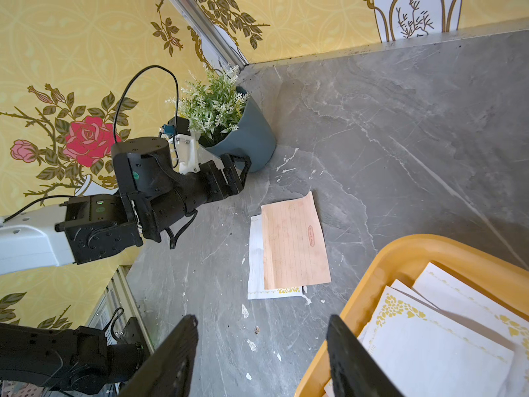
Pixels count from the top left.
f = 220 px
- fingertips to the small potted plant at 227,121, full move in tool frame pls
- left: 51 millimeters / up: 29 millimeters / forward: 330 millimeters
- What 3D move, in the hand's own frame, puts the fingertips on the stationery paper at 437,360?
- right: 173 millimeters / down: 137 millimeters / forward: 66 millimeters
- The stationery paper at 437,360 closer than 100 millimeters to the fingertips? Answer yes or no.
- no
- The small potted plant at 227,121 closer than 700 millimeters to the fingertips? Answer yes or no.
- yes
